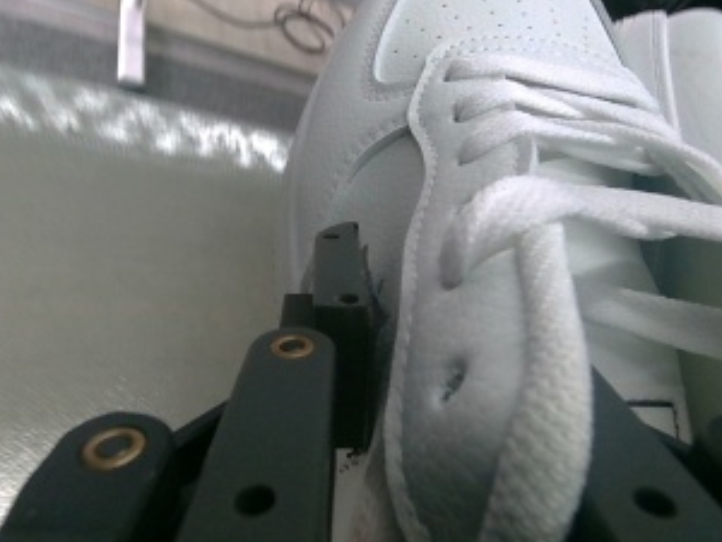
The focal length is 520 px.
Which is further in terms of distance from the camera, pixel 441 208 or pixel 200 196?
pixel 200 196

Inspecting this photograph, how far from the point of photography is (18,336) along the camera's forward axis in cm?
15.3

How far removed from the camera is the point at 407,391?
0.07 metres

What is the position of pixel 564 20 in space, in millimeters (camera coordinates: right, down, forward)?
(53, -66, 138)

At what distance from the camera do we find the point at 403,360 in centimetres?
7.7

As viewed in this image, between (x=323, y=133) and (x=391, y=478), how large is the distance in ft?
0.33

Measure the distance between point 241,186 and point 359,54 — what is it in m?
0.10

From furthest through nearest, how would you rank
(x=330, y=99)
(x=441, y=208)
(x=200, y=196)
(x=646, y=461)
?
(x=200, y=196) > (x=330, y=99) > (x=441, y=208) > (x=646, y=461)

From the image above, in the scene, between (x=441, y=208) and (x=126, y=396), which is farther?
(x=126, y=396)

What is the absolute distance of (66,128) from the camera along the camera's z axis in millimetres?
200

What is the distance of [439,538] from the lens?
0.06m

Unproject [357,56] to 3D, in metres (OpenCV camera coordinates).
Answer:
(-0.001, -0.058, 0.142)

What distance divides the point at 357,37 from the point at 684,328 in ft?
0.36

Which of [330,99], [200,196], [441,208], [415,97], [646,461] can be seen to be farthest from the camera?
[200,196]

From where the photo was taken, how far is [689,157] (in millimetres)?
101

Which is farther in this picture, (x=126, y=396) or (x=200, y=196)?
(x=200, y=196)

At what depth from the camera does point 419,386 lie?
0.235ft

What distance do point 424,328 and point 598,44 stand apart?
4.03 inches

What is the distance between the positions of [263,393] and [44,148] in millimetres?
174

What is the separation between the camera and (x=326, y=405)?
0.07 meters

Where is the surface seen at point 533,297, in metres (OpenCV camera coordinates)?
(0.023, 0.004, 0.070)

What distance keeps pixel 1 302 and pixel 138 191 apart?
6.4cm

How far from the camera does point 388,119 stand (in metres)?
0.12
